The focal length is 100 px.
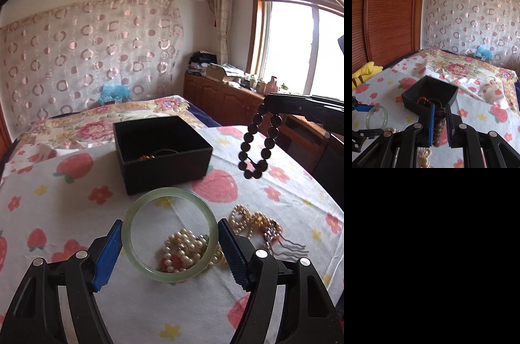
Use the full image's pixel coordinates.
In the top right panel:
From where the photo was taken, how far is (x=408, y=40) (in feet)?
4.043

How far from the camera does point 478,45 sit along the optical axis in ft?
5.866

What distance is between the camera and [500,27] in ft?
4.465

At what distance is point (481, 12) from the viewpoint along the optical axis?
1.379 meters

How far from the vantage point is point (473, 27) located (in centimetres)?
162.9

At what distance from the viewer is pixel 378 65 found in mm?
936

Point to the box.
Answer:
[415, 101]

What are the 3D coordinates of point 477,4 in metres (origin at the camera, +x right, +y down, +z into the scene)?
(0.789, -1.535, 1.306)

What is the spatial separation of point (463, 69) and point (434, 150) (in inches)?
41.13

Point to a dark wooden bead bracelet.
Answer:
(439, 123)

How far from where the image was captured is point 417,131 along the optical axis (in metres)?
0.074

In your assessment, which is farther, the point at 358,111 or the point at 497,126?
the point at 497,126

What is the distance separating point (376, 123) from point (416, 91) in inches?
6.94

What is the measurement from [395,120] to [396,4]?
116.6 centimetres

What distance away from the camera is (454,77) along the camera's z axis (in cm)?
94.7

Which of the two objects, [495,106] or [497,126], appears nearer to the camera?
[497,126]

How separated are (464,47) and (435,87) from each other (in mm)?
1877

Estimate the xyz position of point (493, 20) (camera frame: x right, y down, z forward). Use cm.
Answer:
(108.3, -122.4, 135.4)

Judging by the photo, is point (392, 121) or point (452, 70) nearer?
point (392, 121)

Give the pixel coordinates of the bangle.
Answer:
(385,115)
